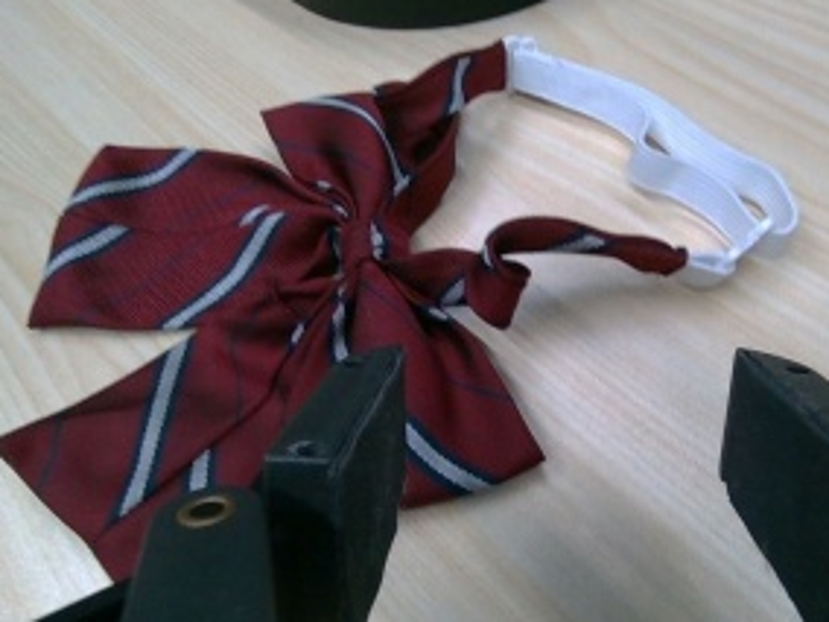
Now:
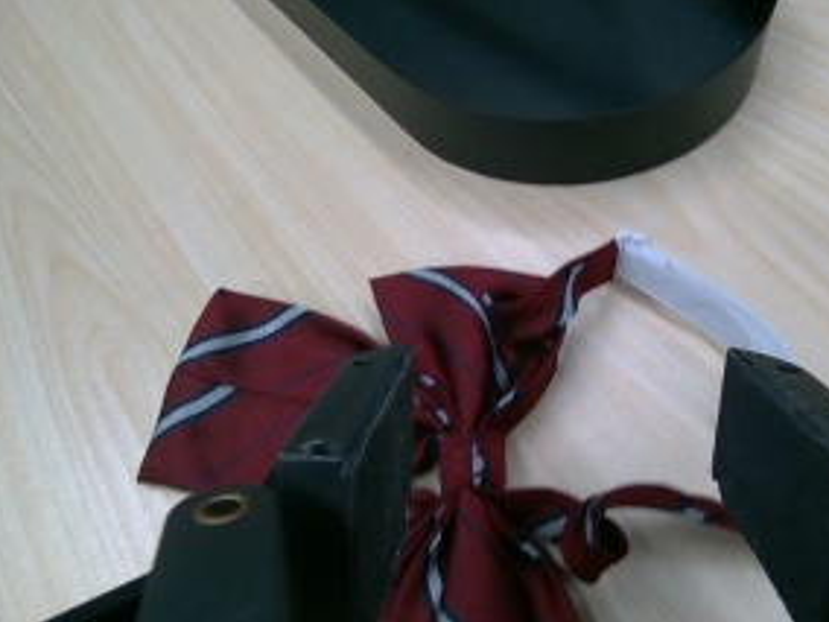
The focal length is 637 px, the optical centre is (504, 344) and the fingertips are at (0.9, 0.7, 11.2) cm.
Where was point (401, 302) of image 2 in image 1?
[294, 127]
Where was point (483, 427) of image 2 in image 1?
[381, 212]
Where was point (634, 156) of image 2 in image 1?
out of view
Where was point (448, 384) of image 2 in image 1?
[344, 184]
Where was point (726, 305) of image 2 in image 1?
[621, 91]
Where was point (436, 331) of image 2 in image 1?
[331, 146]
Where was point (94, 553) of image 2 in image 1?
out of view
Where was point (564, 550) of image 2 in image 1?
[471, 301]
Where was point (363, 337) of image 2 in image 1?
[260, 164]
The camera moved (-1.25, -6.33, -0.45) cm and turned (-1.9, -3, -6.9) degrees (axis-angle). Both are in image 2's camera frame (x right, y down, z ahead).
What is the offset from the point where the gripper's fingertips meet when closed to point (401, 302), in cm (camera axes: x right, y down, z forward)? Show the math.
Same point in image 1: (294, 127)
Lens distortion: small
Without the rotation = (294, 127) rotated by (1.9, 3, 6.9) degrees = (357, 85)
Disparity in y = 85 - 302 = -217 px
Pixels from centre = 85 - 344 = -259 px
Depth = (focal length * move down - pixels from centre * move ahead) / disparity = (637 * (-6.33) - (-259) * (-0.45)) / (-217) = (-4032.21 - 116.55) / (-217) = -4148.76 / (-217) = 19.1 cm
Right of the camera = (x - centre x) * depth / focal length = (401 - 504) * 19.1 / 637 = -3.1 cm
Down from the camera = (y - centre y) * depth / focal length = (302 - 344) * 19.1 / 637 = -1.3 cm
Offset = (right, down, depth) - fingertips = (-3.1, -1.3, 19.1) - (0.9, 0.7, 11.2) = (-4.0, -2.0, 7.9) cm
Would closing now pinch that exact spot? no
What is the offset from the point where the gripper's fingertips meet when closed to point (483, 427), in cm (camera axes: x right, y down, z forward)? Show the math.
Same point in image 1: (381, 212)
Lens distortion: small
Without the rotation = (381, 212) rotated by (1.9, 3, 6.9) degrees = (432, 179)
Disparity in y = 179 - 427 = -248 px
Pixels from centre = 179 - 344 = -165 px
Depth = (focal length * move down - pixels from centre * move ahead) / disparity = (637 * (-6.33) - (-165) * (-0.45)) / (-248) = (-4032.21 - 74.25) / (-248) = -4106.46 / (-248) = 16.6 cm
Right of the camera = (x - centre x) * depth / focal length = (483 - 504) * 16.6 / 637 = -0.5 cm
Down from the camera = (y - centre y) * depth / focal length = (427 - 344) * 16.6 / 637 = 2.2 cm
Offset = (right, down, depth) - fingertips = (-0.5, 2.2, 16.6) - (0.9, 0.7, 11.2) = (-1.4, 1.5, 5.4) cm
Would closing now pinch that exact spot? no
